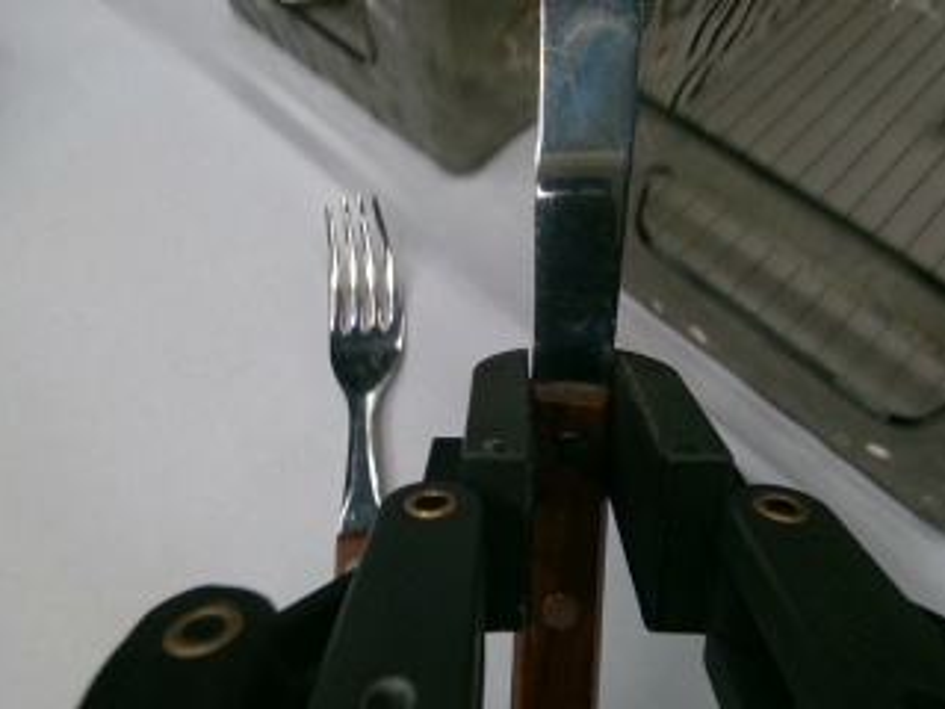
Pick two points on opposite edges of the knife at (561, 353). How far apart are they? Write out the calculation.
Physical size ≈ 1.1 cm
Opposite edges: (533, 352), (613, 355)
Apparent size = sqrt((613 - 533)^2 + (355 - 352)^2) = 80 px
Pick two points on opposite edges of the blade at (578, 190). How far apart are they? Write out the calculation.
Physical size ≈ 1.1 cm
Opposite edges: (539, 189), (625, 192)
Apparent size = sqrt((625 - 539)^2 + (192 - 189)^2) = 86 px
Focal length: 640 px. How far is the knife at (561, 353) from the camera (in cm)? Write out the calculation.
Distance from the camera = focal length * physical size / apparent size = 640 * 1.1 / 80 = 8.8 cm
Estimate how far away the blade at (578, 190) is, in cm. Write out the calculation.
Distance from the camera = focal length * physical size / apparent size = 640 * 1.1 / 86 = 8.2 cm
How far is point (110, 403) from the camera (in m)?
0.20
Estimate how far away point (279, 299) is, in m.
0.21
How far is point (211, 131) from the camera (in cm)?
24.9
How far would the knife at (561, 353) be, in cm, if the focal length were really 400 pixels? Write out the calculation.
Distance from the camera = focal length * physical size / apparent size = 400 * 1.1 / 80 = 5.5 cm
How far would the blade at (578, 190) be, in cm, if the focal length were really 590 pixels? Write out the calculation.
Distance from the camera = focal length * physical size / apparent size = 590 * 1.1 / 86 = 7.5 cm
